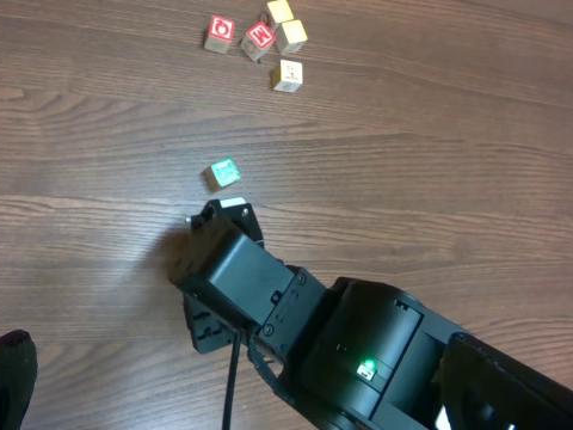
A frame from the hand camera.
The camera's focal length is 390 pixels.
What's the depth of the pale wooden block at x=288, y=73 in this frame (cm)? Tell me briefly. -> Measured from the camera, the pale wooden block at x=288, y=73 is 50.3cm away.
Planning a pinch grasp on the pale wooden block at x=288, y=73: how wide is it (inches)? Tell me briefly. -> The pale wooden block at x=288, y=73 measures 1.5in across.
